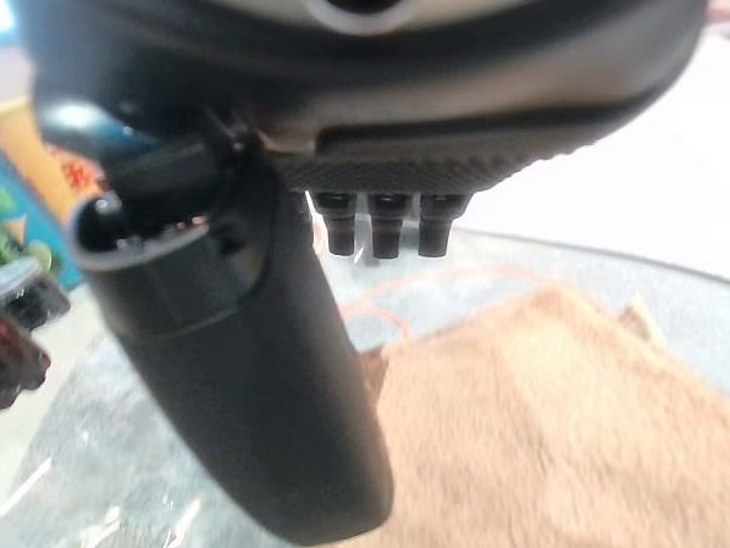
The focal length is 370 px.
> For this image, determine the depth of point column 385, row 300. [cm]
28.5
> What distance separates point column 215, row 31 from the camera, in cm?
4.2
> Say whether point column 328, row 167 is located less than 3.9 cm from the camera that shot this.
No.
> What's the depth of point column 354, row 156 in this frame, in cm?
6.2
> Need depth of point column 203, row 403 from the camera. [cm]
6.0
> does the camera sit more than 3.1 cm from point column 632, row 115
Yes.
